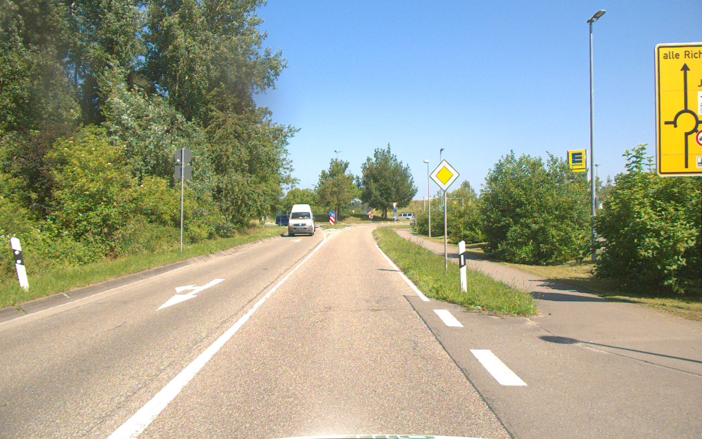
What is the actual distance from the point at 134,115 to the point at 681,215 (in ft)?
87.3

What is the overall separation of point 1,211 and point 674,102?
23920 millimetres

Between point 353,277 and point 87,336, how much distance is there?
776 centimetres

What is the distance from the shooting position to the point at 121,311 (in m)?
9.26

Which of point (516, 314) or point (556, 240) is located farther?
point (556, 240)

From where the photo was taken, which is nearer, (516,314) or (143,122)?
(516,314)

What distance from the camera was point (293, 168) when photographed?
6941cm

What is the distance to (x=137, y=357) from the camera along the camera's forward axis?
6.35 m

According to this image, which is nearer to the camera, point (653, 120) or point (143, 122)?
point (653, 120)

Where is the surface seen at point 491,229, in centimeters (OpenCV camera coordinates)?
(562, 55, 2454)

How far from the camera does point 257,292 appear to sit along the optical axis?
11.8 meters

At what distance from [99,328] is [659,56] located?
9.96 metres

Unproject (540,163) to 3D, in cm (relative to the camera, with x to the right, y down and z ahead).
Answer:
(754, -205, 2417)

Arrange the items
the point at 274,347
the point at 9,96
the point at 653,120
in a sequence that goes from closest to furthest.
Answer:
1. the point at 274,347
2. the point at 653,120
3. the point at 9,96

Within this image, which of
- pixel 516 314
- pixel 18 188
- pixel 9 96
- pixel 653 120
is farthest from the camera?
pixel 9 96

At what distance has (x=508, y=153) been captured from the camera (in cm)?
2375

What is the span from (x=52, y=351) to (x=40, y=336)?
1.00m

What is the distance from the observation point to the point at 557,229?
21.4m

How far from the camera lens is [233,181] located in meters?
39.2

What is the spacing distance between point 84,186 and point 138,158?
1043 centimetres

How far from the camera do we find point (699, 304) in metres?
11.0

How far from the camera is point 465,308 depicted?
9.91 metres

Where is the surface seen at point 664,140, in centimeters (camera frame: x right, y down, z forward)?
(538, -126, 1032)
